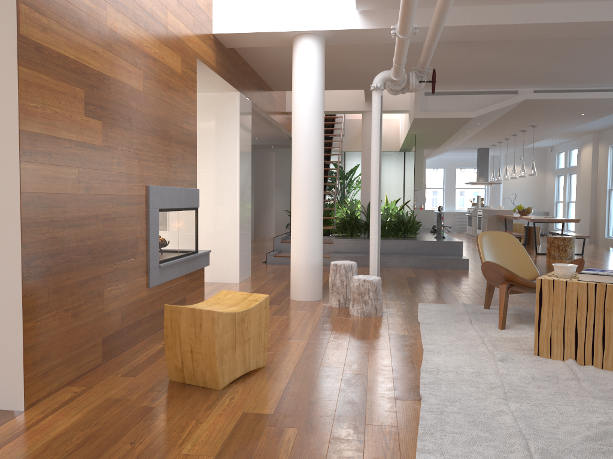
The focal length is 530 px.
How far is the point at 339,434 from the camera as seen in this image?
2.27 m

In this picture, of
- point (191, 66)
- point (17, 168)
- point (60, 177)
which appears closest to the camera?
point (17, 168)

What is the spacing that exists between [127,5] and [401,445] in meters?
3.08

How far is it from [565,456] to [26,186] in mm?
2594

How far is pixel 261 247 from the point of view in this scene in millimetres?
11321

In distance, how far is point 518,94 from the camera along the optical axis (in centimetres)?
796

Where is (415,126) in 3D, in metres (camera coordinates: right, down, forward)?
(1.84, -1.74, 8.92)

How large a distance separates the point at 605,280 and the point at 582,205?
11452 mm

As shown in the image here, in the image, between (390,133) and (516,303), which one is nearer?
(516,303)

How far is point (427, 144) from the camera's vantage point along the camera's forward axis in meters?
11.7

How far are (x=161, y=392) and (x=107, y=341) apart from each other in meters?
0.70

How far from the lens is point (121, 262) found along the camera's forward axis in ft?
11.2

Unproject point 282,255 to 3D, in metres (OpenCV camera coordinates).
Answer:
(-0.38, 0.41, 8.38)

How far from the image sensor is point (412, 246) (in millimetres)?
8644

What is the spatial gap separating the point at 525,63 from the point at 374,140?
259cm

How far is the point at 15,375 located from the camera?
2.48m

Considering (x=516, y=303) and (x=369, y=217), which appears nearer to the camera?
(x=516, y=303)

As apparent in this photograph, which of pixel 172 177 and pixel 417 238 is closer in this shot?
pixel 172 177

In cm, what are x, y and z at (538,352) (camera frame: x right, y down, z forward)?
(149, 79, 341)

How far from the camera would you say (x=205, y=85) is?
5918 mm

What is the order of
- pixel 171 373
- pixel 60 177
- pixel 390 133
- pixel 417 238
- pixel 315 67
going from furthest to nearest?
1. pixel 390 133
2. pixel 417 238
3. pixel 315 67
4. pixel 171 373
5. pixel 60 177

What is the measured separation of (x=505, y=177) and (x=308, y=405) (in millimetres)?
11308

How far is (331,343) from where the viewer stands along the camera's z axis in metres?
3.71
